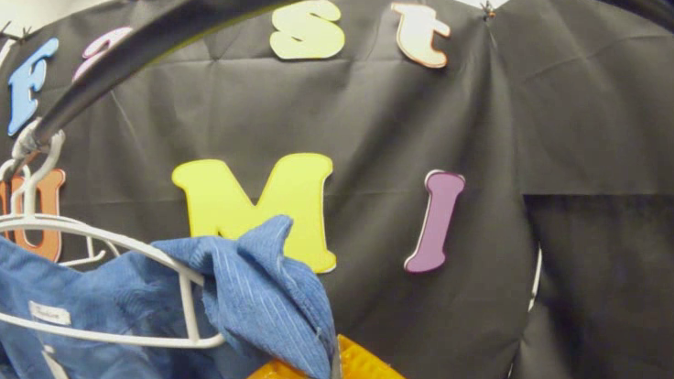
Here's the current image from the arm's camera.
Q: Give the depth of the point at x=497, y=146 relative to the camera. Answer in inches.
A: The camera is 29.4 inches from the point at x=497, y=146.
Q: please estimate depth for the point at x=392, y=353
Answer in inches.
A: It's roughly 24.7 inches from the lens.
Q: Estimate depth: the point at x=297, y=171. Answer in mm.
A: That's 627 millimeters.
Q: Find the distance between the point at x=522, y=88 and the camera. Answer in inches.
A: Approximately 29.0 inches.
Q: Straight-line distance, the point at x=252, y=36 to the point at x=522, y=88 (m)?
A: approx 0.790 meters
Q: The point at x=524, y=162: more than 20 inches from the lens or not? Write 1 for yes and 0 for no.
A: 1
